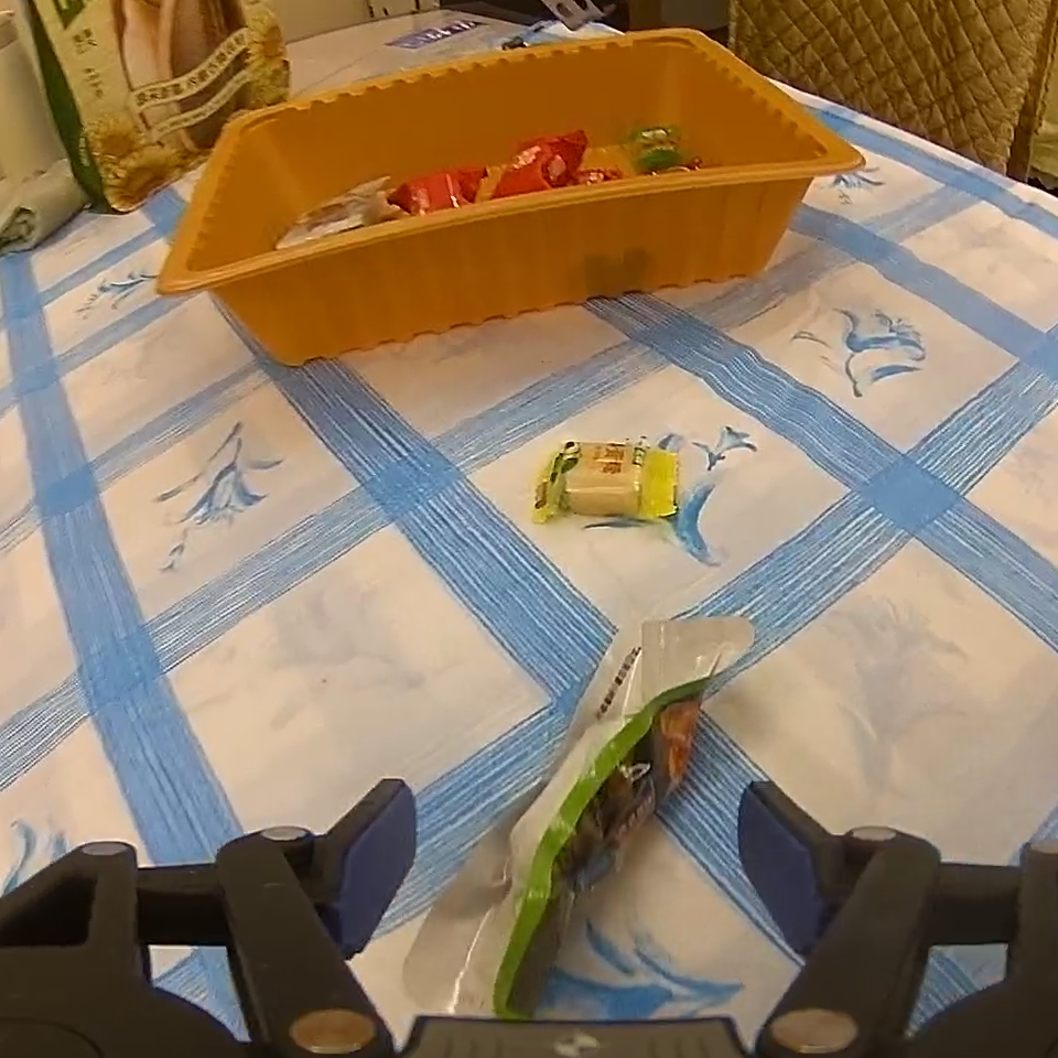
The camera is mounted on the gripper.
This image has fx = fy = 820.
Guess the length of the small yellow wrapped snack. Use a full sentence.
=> Tip to tip, the small yellow wrapped snack measures about 0.046 meters.
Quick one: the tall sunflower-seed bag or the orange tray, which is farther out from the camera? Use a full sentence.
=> Of the orange tray and the tall sunflower-seed bag, the one sitting further away is the tall sunflower-seed bag.
